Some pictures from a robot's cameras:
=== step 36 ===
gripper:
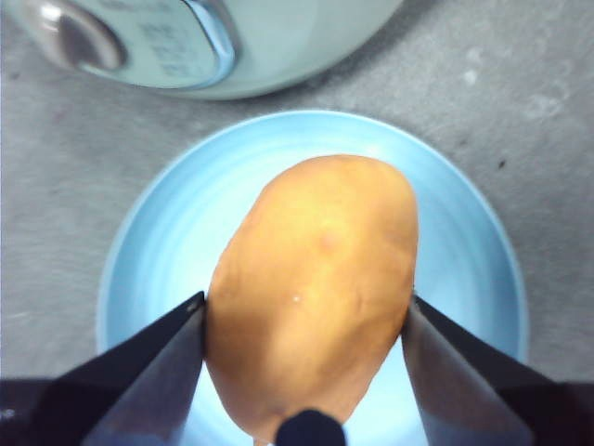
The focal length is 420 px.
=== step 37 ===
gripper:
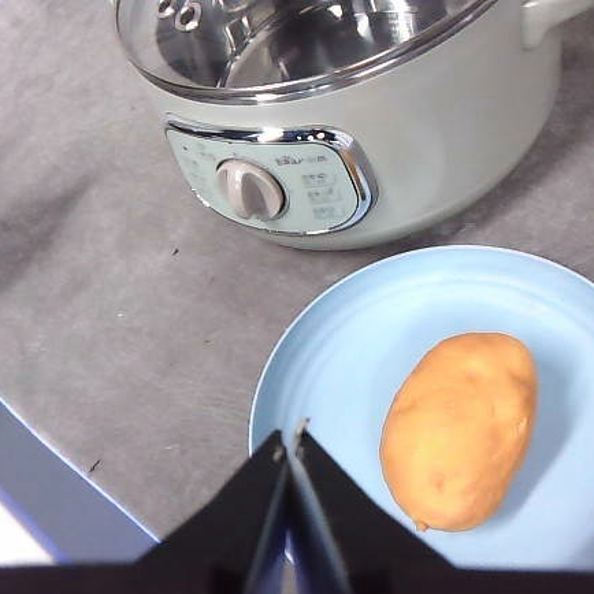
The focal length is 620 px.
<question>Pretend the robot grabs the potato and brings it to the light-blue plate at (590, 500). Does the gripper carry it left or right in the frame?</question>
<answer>Right</answer>
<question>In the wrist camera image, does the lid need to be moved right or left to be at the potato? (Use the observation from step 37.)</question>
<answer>Right</answer>
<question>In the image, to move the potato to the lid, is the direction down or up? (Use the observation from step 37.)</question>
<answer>Up</answer>
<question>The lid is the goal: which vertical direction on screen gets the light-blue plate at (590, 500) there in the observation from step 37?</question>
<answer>Up</answer>
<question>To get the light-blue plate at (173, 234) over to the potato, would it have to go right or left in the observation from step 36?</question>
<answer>Right</answer>
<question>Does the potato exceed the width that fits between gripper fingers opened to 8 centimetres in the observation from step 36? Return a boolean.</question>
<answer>False</answer>
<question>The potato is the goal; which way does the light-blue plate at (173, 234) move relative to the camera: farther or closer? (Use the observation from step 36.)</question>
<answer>Closer</answer>
